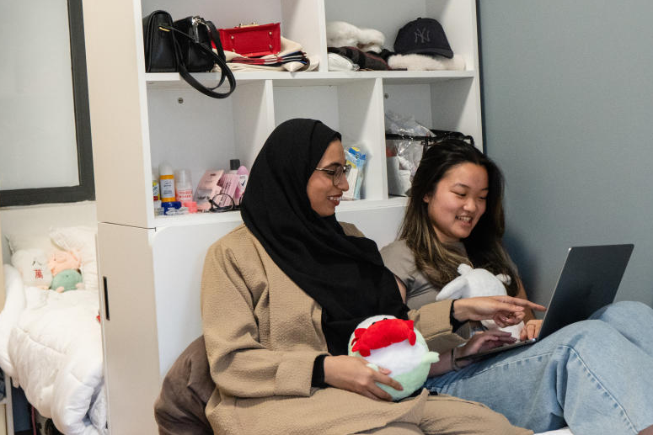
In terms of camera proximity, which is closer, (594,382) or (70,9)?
(594,382)

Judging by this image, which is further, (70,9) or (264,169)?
(70,9)

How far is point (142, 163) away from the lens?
201cm

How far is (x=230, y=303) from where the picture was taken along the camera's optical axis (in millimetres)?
1842

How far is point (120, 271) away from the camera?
2.21 metres

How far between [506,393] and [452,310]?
0.71 feet

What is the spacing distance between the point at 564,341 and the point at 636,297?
400mm

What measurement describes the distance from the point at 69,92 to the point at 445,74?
2.27 metres

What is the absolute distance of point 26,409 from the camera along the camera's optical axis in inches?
157

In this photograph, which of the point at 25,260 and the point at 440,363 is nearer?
the point at 440,363

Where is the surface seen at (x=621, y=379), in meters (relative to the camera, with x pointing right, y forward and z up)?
(0.55, 1.65, -0.30)

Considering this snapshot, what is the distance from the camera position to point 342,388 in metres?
1.76

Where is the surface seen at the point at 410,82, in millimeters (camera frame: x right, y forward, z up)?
(251, 2612, 406)

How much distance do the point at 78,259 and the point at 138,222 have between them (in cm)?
171

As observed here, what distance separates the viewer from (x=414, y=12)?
2631 millimetres

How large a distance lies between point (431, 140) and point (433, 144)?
168 millimetres

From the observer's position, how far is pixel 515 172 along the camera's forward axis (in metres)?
2.42

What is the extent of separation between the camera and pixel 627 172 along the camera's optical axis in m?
2.07

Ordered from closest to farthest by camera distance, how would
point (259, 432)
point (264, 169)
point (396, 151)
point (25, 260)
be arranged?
point (259, 432), point (264, 169), point (396, 151), point (25, 260)

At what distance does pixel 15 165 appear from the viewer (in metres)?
4.01

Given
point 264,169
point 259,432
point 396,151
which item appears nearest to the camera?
point 259,432

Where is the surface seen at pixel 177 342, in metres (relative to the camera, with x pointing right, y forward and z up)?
(-0.34, 2.01, -0.29)

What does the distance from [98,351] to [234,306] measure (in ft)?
2.90
